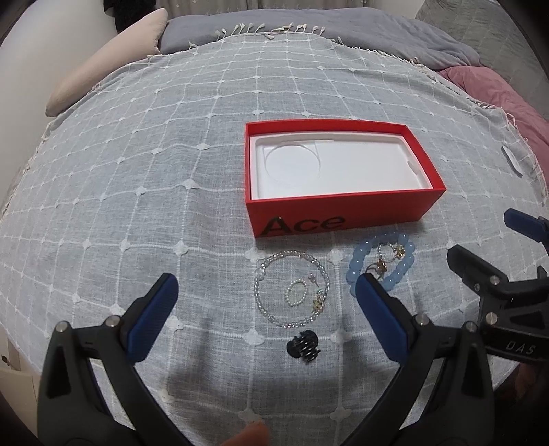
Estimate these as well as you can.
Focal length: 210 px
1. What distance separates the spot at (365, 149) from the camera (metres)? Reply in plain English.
Looking through the camera, the spot at (365, 149) is about 0.187 m away.
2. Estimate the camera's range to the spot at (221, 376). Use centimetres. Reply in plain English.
The range from the camera to the spot at (221, 376) is 12.8 cm.
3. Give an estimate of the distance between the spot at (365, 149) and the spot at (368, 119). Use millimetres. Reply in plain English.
The actual distance between the spot at (365, 149) and the spot at (368, 119) is close to 133 mm.
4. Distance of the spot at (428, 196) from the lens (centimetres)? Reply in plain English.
The estimated depth of the spot at (428, 196) from the camera is 14.4 cm.
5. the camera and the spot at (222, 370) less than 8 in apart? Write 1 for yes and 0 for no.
1
